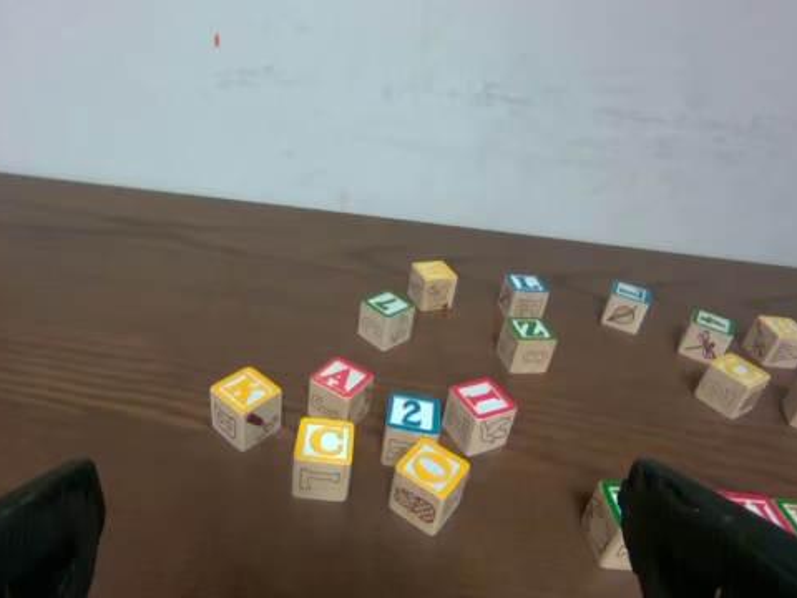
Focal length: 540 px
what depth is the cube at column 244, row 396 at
I'd say 12.0 in.
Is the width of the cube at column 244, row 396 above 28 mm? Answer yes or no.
yes
